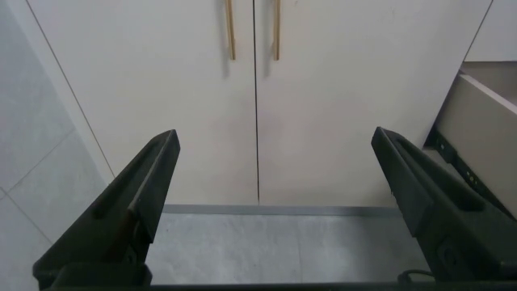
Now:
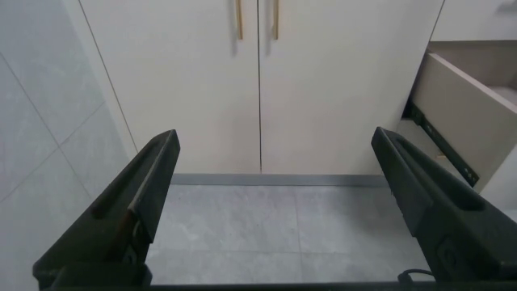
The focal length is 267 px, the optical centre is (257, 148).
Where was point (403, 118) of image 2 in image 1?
[426, 147]
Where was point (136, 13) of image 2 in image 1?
[104, 27]
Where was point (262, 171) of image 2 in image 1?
[259, 203]
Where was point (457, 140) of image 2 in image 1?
[503, 188]
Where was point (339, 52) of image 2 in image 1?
[353, 73]
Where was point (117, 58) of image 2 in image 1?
[85, 80]
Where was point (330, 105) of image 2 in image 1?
[340, 133]
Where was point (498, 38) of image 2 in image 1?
out of view
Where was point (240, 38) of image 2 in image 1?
[232, 56]
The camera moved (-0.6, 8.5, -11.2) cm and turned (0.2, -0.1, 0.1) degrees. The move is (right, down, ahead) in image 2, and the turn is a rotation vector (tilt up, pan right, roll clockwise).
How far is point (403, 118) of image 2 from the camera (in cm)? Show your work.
Match in image 1: (426, 147)
Lens distortion: small
Without the rotation = (426, 147) rotated by (-0.2, 0.1, -0.1) degrees = (427, 148)
Disparity in y = 148 − 118 = 30 px
Pixels from centre = 148 − 148 = 0 px
Depth = (focal length × move down − pixels from centre × move ahead) / disparity = (267 × 8.5 − 0 × (-11.2)) / 30 = (2269.5 − 0) / 30 = 2269.5 / 30 = 75.7 cm
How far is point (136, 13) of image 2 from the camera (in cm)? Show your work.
Match in image 1: (104, 27)
Lens distortion: small
Without the rotation = (104, 27) rotated by (-0.2, 0.1, -0.1) degrees = (105, 29)
Disparity in x = 105 − 136 = -31 px
Pixels from centre = 105 − 257 = -152 px
Depth = (focal length × move right − pixels from centre × move ahead) / disparity = (267 × (-0.6) − (-152) × (-11.2)) / (-31) = (-160.2 − 1702.4) / (-31) = -1862.6 / (-31) = 60.1 cm
